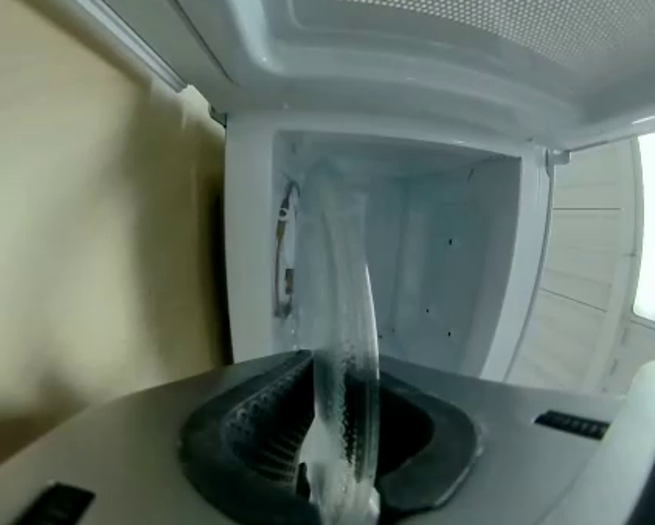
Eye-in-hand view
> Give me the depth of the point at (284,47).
0.07 metres.
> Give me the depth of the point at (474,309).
0.21 metres.
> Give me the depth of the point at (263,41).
0.06 metres.
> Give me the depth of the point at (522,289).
0.16 metres.
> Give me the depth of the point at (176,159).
0.11 metres.
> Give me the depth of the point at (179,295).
0.13 metres.
